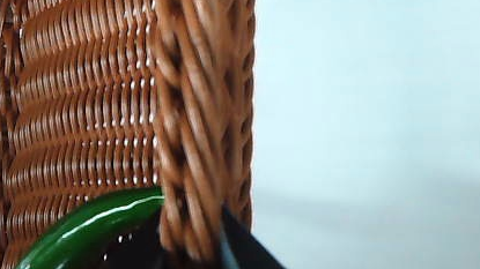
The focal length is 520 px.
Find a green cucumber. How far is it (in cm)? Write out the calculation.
Location: (73, 249)
Opposite edges: (52, 228), (84, 267)
Apparent size = sqrt((84 - 52)^2 + (267 - 228)^2) = 50 px
Real size ≈ 1.8 cm
Depth = focal length * real size / apparent size = 520 * 1.8 / 50 = 18.7 cm
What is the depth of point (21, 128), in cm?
26.2
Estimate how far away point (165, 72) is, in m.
0.11
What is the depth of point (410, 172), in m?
0.28
